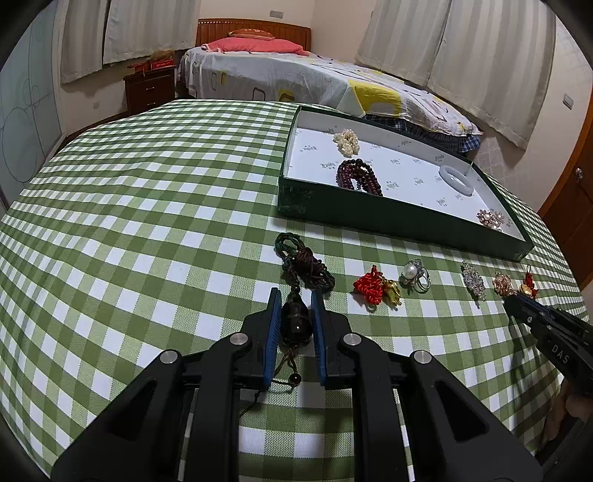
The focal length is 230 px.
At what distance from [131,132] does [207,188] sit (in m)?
0.238

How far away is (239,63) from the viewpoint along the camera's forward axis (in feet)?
2.538

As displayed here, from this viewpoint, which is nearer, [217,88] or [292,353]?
[292,353]

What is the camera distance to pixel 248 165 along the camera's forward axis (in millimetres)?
225

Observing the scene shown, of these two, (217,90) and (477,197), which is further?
(217,90)

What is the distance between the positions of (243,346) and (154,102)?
2.166 meters

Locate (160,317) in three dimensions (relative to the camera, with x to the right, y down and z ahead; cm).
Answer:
(-7.8, 4.5, 10.9)

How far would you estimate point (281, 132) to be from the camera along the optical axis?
0.971 feet

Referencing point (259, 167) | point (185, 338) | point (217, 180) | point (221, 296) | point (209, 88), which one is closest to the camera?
point (185, 338)

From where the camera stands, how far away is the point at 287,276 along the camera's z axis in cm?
14.3

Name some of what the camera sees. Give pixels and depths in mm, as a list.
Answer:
- dark pendant bead [295, 322]: 109 mm

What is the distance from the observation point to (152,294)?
0.117m

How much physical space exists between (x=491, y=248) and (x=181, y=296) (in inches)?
11.52

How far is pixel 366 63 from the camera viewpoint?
1589 millimetres

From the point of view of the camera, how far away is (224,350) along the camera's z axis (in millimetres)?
69

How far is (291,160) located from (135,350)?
0.741 ft

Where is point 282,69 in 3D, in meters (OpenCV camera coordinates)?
(-0.045, -0.544, 0.585)

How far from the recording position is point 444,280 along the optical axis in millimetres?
160
